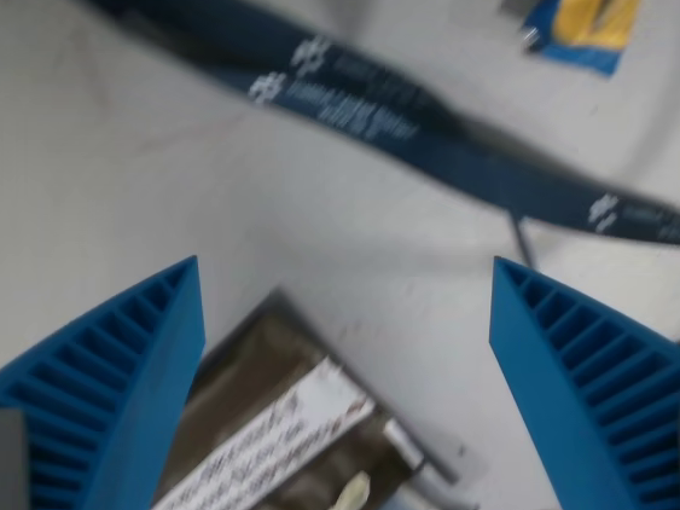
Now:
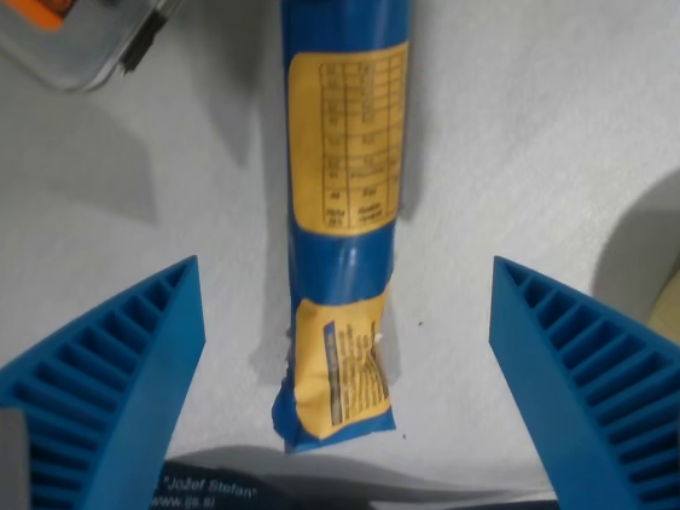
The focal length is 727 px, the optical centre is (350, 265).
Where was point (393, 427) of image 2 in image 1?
[609, 78]
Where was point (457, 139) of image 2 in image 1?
out of view
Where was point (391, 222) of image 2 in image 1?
out of view
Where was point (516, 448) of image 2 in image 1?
[675, 159]
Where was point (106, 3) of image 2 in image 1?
out of view
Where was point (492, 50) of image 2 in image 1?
out of view
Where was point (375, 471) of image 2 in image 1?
[549, 142]
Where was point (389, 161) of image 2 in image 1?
out of view
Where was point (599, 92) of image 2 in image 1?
out of view
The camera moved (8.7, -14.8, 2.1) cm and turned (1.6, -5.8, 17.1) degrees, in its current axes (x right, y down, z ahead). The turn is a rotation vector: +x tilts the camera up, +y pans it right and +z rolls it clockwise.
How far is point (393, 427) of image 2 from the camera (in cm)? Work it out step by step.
Match in image 1: (609, 78)
Lens distortion: small
Without the rotation = (609, 78) rotated by (-1.6, 5.8, -17.1) degrees = (625, 12)
Disparity in y = 12 - 427 = -415 px
Pixels from centre = 12 - 265 = -253 px
Depth = (focal length * move down - pixels from centre * move ahead) / disparity = (727 * (-14.8) - (-253) * 2.1) / (-415) = (-10759.6 - (-531.3)) / (-415) = -10228.3 / (-415) = 24.6 cm
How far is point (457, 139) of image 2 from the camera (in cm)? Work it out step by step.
Match in image 1: out of view, so can't triangulate
Estimated depth ~ 22.9 cm
